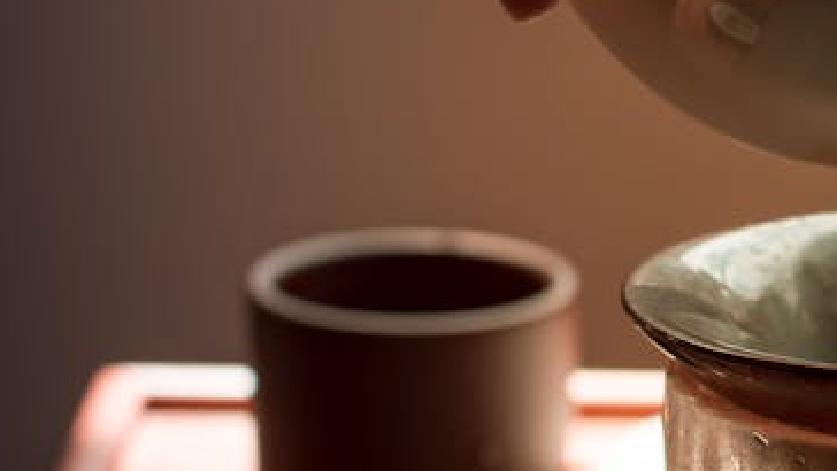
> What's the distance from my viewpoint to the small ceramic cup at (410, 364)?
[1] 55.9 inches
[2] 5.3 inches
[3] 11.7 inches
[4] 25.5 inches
4
